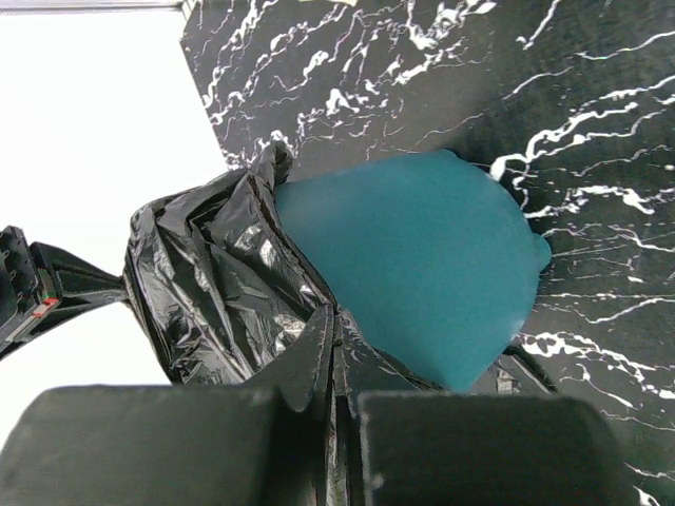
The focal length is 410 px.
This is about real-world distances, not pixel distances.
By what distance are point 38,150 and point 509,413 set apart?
0.77 metres

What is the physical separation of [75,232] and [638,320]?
0.72 m

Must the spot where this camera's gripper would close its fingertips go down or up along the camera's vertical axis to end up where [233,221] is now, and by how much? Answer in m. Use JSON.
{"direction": "up", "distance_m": 0.035}

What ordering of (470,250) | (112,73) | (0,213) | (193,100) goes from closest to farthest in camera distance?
(470,250), (0,213), (112,73), (193,100)

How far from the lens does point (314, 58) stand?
0.48m

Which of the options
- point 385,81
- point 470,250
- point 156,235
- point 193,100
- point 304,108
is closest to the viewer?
point 156,235

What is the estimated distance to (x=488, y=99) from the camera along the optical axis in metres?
0.34

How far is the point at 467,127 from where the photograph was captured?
0.37 m

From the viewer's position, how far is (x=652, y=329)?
313 millimetres

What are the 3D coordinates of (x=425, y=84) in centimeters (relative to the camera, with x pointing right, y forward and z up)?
(8.1, 38.5, 16.2)

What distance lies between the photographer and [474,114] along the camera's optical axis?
14.15 inches

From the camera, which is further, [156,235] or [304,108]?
[304,108]

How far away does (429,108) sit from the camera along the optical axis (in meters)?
0.39

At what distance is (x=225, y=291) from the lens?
183 mm

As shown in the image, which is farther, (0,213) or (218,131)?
(218,131)

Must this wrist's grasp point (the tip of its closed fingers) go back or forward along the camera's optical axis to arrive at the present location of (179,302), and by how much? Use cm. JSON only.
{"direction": "forward", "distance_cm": 5.2}

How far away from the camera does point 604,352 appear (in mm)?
349

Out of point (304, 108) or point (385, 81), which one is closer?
point (385, 81)

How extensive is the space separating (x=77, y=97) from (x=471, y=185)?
646 mm

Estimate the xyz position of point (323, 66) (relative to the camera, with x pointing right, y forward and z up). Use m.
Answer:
(-0.019, 0.481, 0.223)

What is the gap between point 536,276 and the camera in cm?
33.0

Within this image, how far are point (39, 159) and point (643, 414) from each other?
76.9 centimetres

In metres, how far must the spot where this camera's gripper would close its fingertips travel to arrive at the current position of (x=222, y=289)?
0.06

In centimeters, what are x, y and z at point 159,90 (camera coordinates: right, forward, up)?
(-31.8, 72.3, 29.6)

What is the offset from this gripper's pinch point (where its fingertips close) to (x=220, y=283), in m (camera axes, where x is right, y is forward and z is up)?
(-0.051, 0.034, 0.008)

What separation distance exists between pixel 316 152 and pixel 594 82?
34.0cm

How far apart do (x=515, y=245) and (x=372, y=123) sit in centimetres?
22.0
